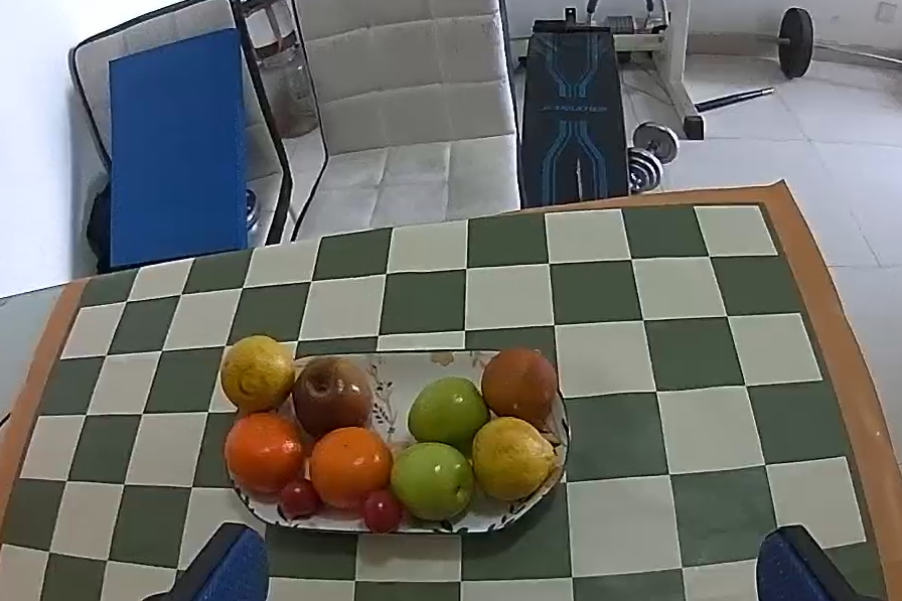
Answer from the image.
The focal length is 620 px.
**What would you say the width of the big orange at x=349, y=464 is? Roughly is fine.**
6cm

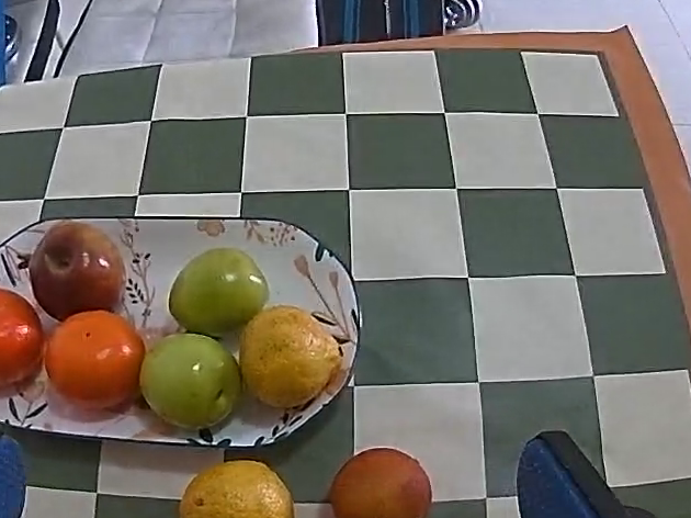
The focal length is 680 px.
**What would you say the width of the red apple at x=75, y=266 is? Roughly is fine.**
6cm

